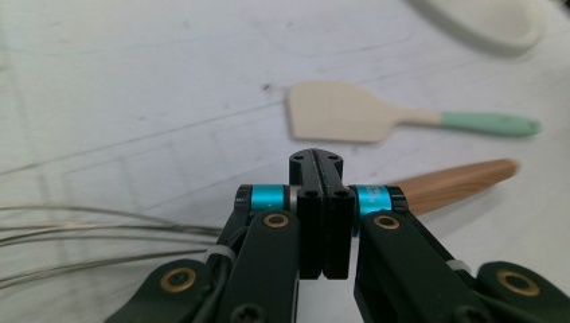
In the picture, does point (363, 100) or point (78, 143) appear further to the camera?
point (363, 100)

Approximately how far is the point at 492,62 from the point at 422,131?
145mm

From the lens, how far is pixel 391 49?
21.7cm

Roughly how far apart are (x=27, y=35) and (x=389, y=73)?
0.656 ft

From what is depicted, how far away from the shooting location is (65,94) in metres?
0.121

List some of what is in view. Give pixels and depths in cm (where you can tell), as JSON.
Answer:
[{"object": "mint-green handle", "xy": [490, 124], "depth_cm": 20.4}, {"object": "wires", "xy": [81, 228]}, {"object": "wooden handle", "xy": [457, 185], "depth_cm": 15.3}]

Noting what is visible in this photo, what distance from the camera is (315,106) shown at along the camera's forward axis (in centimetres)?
16.1

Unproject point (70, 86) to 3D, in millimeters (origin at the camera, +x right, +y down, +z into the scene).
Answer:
(-91, -32, 123)

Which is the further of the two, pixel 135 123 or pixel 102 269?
pixel 135 123

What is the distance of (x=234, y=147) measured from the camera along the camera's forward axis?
13.7 cm

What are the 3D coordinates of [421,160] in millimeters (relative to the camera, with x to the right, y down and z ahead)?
(82, 0, 175)

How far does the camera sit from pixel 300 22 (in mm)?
195

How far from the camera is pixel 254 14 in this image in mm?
183

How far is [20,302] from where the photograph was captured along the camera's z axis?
8.9cm

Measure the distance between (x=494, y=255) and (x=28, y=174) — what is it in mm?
221

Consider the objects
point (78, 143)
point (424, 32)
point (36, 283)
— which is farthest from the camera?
point (424, 32)

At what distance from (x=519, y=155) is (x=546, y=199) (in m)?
0.034

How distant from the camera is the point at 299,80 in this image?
17.0 centimetres
